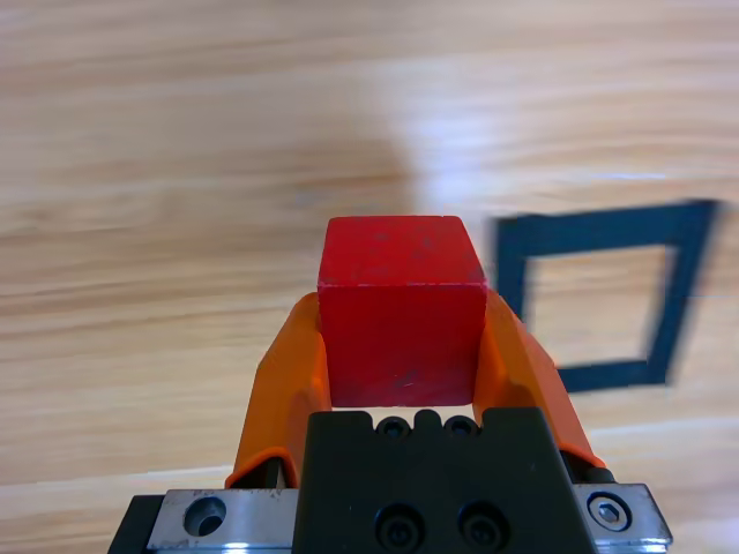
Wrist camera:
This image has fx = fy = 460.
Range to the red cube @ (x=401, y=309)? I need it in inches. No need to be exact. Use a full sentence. The red cube @ (x=401, y=309) sits 4 in from the camera.
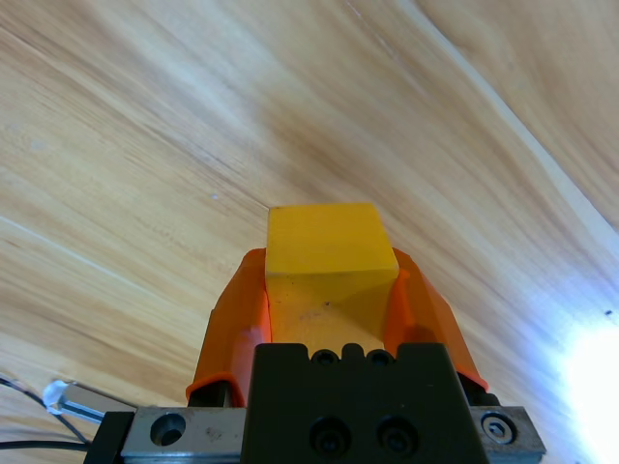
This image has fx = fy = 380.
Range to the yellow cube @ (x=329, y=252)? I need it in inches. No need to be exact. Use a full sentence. The yellow cube @ (x=329, y=252) sits 5 in from the camera.
